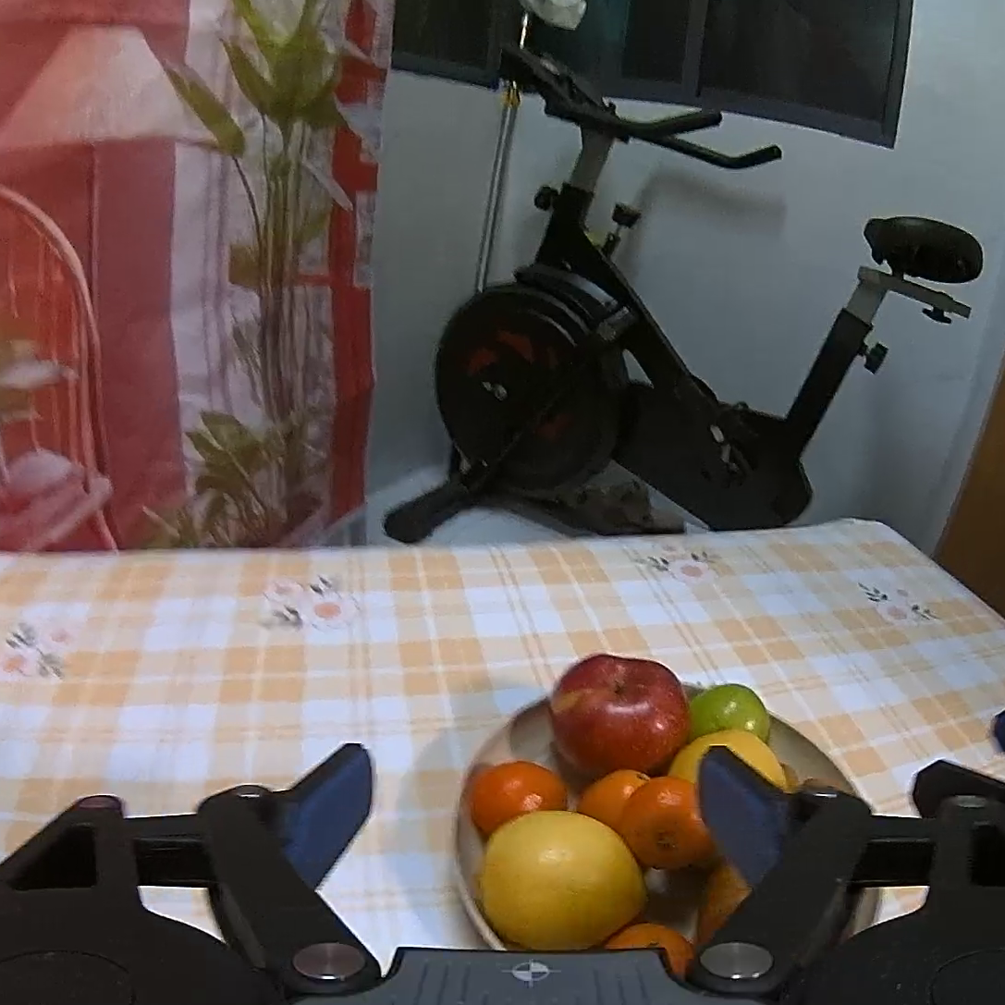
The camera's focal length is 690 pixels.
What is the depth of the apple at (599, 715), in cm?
30.5
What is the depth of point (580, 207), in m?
1.168
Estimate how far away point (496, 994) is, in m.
0.057
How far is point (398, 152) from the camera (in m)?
1.250
